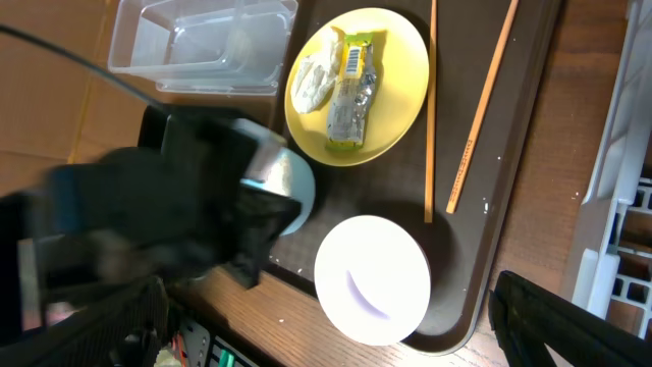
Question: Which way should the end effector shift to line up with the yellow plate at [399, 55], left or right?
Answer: Right, as far as I can tell.

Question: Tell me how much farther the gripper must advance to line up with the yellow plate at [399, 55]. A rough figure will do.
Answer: About 12 in.

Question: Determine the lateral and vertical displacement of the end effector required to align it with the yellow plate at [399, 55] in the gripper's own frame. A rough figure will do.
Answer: It's 3 in right and 2 in up in the gripper's frame.

